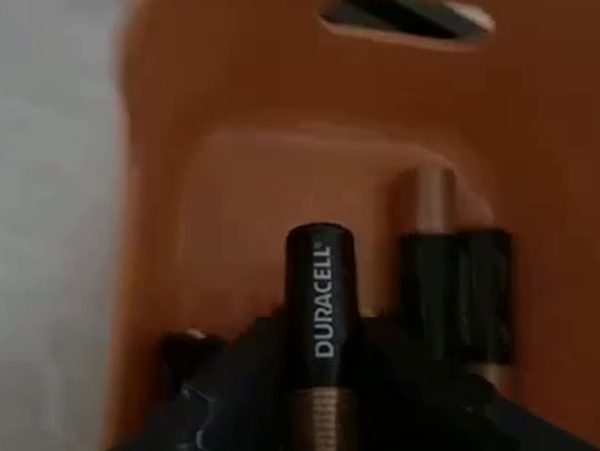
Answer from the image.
the black-and-copper battery at (319, 303) z distance from camera	98 mm
the surface at (148, 20) range from camera	88 mm
nearest pick (the surface at (289, 388), the surface at (30, 6))	the surface at (289, 388)
measured depth of the surface at (356, 161)	140 mm
camera depth of the surface at (162, 258)	126 mm
camera depth of the surface at (85, 282)	131 mm
the surface at (48, 247) depth from viewpoint	130 mm
